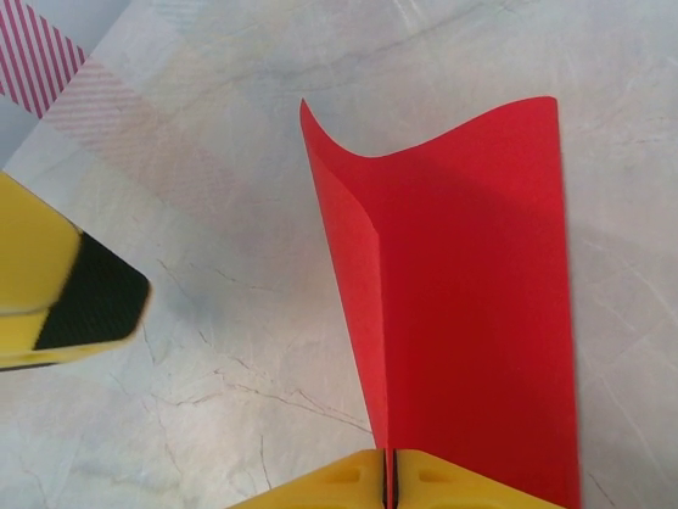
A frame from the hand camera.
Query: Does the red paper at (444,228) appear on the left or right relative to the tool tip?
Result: Right.
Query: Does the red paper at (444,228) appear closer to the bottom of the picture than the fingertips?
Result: No.
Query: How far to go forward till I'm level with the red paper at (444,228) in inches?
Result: 2.2 inches.
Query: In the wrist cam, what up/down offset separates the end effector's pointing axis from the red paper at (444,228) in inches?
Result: Up 1.2 inches.
